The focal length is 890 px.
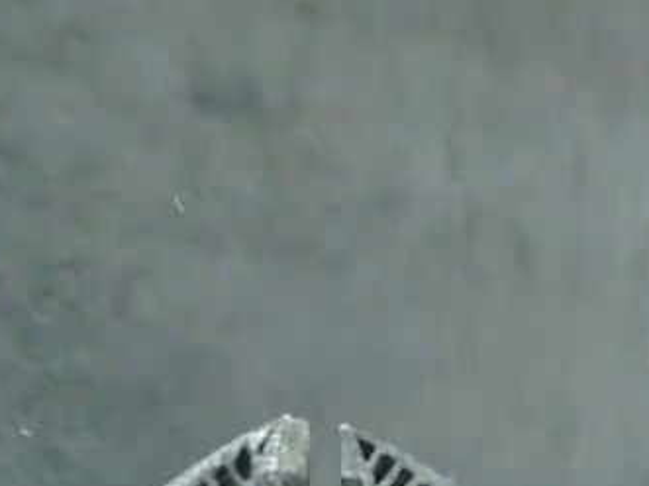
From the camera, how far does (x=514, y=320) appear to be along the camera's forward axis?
172 millimetres

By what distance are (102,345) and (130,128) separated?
1.84 inches

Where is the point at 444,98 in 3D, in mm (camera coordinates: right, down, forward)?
(25, -31, 191)

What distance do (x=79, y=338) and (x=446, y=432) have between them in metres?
0.07

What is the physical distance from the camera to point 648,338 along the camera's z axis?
0.17 meters

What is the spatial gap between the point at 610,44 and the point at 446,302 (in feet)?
0.24

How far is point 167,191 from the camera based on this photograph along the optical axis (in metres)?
0.18

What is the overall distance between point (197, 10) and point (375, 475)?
4.72 inches

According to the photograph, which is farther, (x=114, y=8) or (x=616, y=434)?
(x=114, y=8)

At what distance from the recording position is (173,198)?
181 millimetres

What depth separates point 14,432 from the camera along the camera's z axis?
0.529ft

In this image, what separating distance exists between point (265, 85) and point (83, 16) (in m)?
0.04

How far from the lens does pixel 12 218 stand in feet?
0.58

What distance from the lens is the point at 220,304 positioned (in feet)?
0.56

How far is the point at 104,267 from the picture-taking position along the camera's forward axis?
174 millimetres

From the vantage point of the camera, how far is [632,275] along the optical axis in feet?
0.58

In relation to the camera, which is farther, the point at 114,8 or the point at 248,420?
the point at 114,8

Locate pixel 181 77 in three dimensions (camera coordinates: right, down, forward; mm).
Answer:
(-30, -35, 192)

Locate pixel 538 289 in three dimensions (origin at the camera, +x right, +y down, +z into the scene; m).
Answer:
(0.042, 0.009, 0.175)
